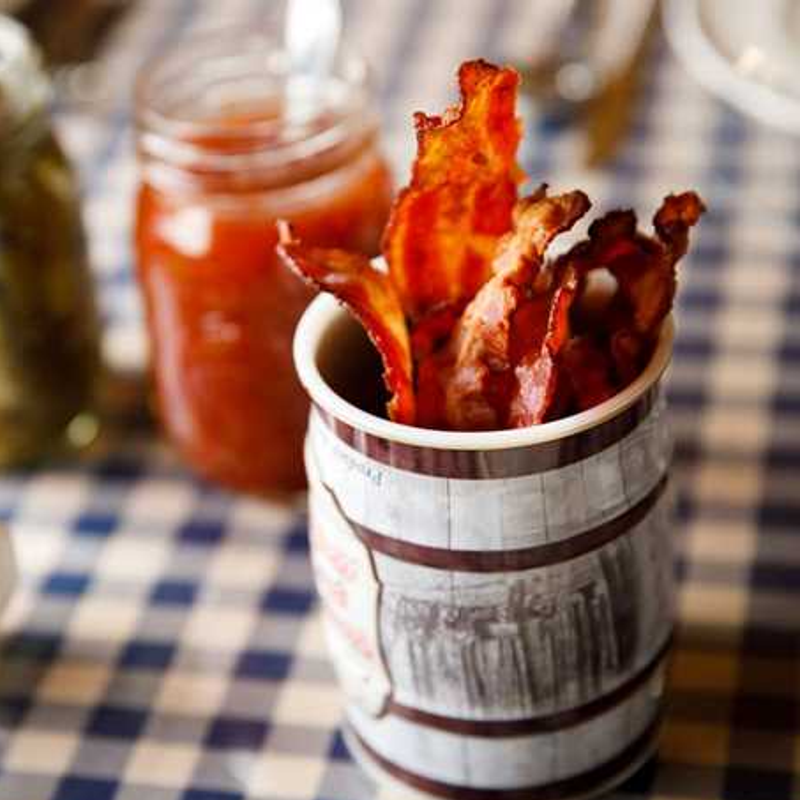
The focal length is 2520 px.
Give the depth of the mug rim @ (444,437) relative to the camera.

approximately 54.1 cm

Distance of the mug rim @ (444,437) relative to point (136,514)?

approximately 20.6 cm

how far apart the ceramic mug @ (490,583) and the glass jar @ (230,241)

approximately 17.2 cm

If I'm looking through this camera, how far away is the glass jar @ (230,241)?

approximately 69.4 cm

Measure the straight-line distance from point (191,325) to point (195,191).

approximately 3.8 cm

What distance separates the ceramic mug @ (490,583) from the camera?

approximately 55.8 cm

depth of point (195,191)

approximately 69.8 cm

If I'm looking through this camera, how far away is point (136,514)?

approximately 73.1 cm

